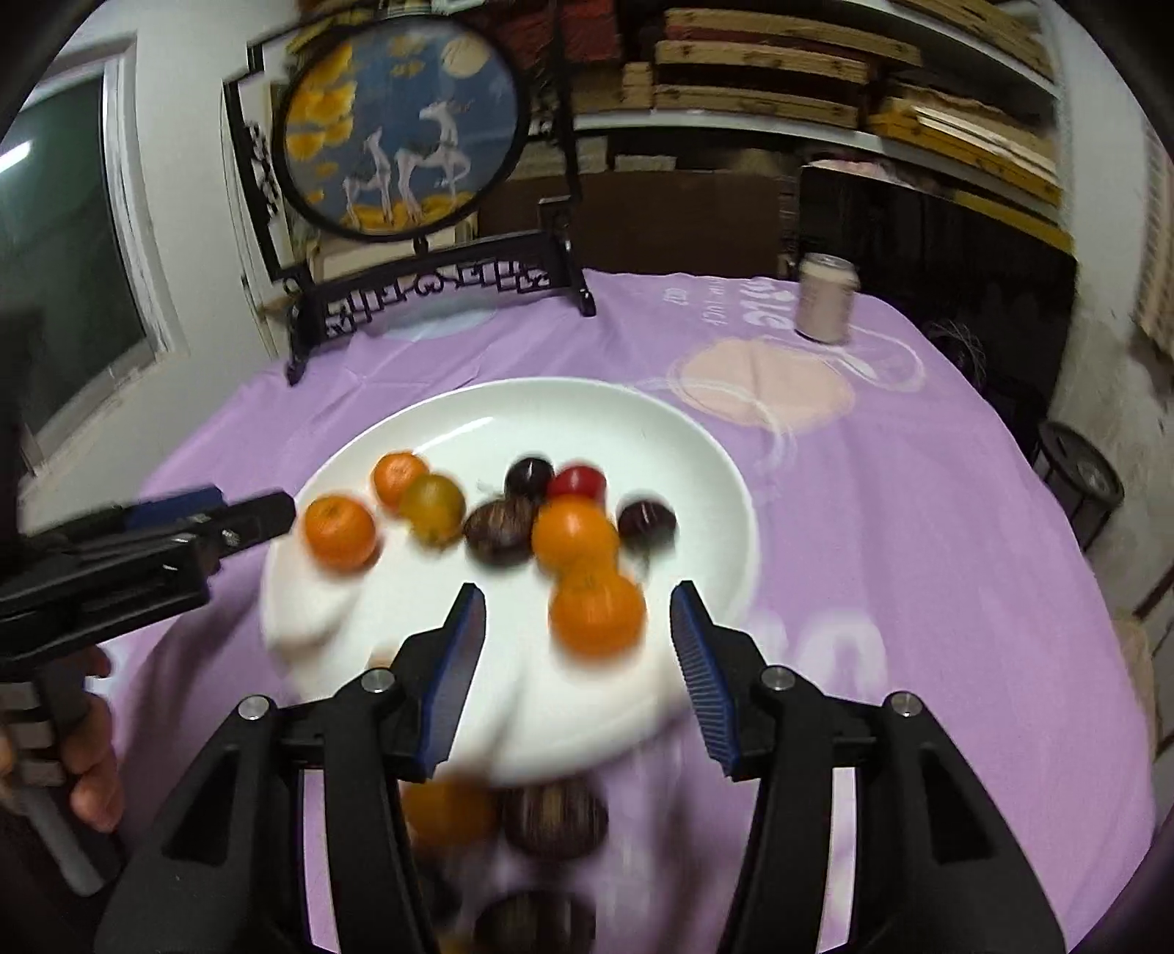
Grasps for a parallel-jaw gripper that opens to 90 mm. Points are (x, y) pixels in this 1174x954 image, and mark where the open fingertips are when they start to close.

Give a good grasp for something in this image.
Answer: [[528, 635], [668, 619]]

